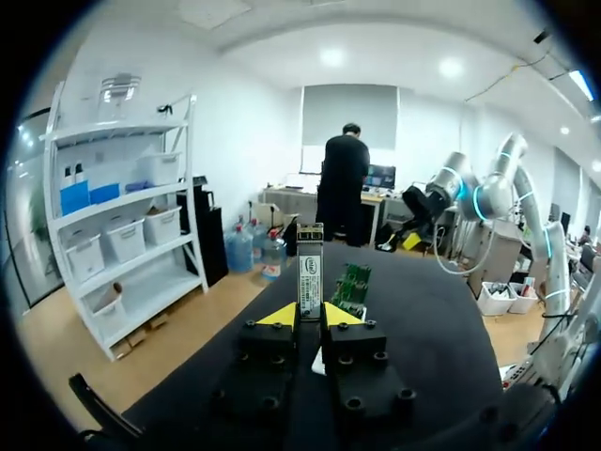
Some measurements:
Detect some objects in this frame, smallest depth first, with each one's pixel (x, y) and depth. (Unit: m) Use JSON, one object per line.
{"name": "green circuit board", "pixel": [350, 293], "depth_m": 0.366}
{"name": "white plastic bin", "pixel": [161, 168], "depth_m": 1.078}
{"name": "white plastic bin", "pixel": [161, 228], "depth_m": 1.113}
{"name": "clear plastic container", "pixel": [274, 254], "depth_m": 1.818}
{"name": "clear plastic container", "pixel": [238, 245], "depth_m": 1.931}
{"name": "clear plastic container", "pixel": [258, 232], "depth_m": 2.158}
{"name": "computer monitor", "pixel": [378, 176], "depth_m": 2.750}
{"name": "office desk", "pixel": [304, 204], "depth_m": 3.552}

